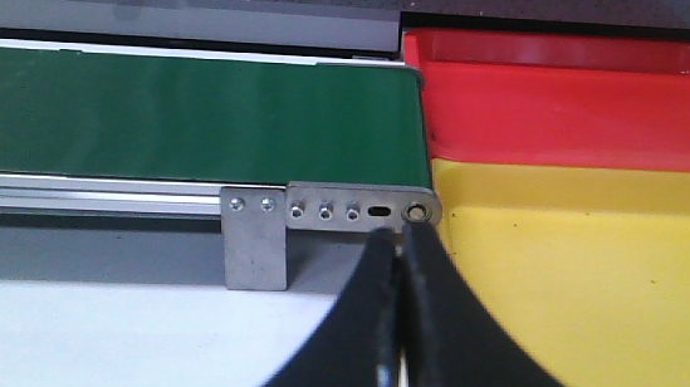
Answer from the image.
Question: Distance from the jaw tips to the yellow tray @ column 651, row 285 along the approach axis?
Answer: 8.2 in

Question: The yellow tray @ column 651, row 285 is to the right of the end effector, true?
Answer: Yep

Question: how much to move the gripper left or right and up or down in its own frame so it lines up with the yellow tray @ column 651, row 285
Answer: 5.7 in to the right; 6.2 in down

